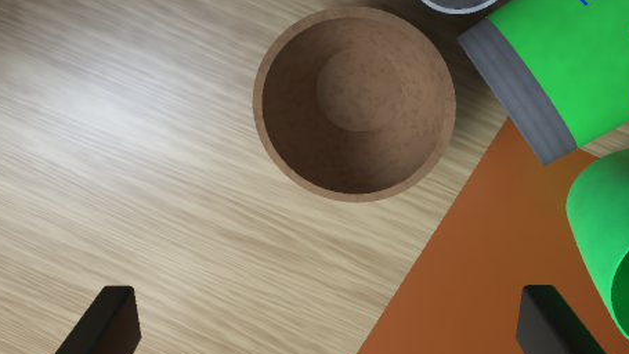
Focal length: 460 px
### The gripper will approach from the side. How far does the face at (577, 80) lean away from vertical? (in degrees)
86

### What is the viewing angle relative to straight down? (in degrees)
27

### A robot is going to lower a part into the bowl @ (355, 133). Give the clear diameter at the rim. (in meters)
0.085

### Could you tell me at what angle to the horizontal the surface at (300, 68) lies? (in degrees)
56

